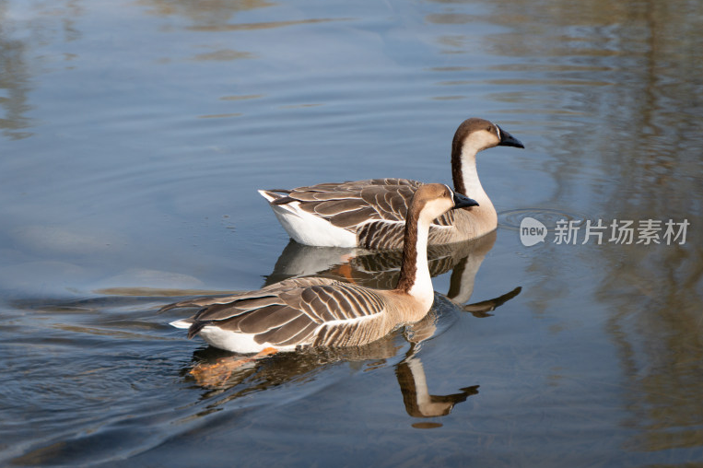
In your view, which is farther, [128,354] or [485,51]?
[485,51]

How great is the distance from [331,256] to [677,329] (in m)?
6.11

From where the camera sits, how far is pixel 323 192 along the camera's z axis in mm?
19672

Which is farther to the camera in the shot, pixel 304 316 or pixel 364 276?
pixel 364 276

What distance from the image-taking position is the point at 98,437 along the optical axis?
1122 centimetres

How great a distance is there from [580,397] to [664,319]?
8.70 feet

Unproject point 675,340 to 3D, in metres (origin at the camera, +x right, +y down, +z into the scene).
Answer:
(2.68, 0.88, 13.66)

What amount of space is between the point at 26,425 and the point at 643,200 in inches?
407

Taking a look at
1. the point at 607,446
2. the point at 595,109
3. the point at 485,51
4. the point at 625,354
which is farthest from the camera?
the point at 485,51

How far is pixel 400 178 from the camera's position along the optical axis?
71.8ft

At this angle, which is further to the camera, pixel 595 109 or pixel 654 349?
pixel 595 109

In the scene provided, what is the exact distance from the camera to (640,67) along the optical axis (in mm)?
29077

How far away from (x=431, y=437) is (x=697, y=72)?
60.4 ft

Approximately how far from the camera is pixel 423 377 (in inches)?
505

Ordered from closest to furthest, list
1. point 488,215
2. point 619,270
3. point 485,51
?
point 619,270 → point 488,215 → point 485,51

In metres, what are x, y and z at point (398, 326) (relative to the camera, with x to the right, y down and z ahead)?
(0.42, 0.83, 14.88)

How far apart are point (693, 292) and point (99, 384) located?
585 centimetres

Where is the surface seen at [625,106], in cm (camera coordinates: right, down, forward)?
(427, -199, 2581)

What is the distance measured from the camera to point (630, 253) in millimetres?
17524

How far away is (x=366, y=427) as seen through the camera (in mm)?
11424

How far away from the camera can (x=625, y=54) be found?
1204 inches

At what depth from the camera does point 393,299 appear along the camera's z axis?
14.8 m

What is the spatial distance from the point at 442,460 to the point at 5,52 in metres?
23.0
